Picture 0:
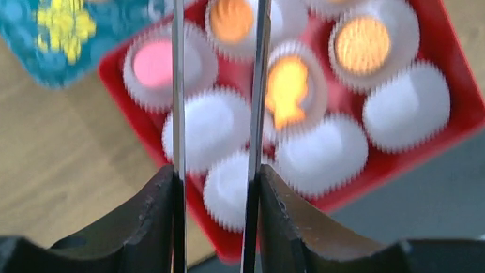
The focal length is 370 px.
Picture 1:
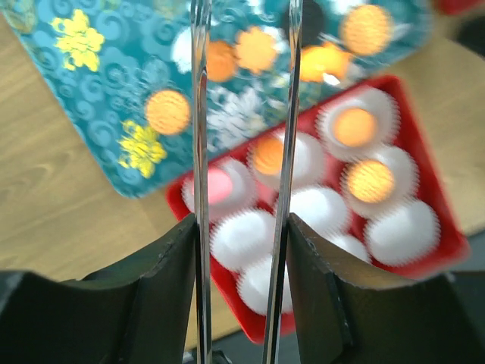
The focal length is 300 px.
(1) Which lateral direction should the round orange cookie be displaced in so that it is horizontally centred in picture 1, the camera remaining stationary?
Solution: right
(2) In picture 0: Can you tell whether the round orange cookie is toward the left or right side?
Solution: right
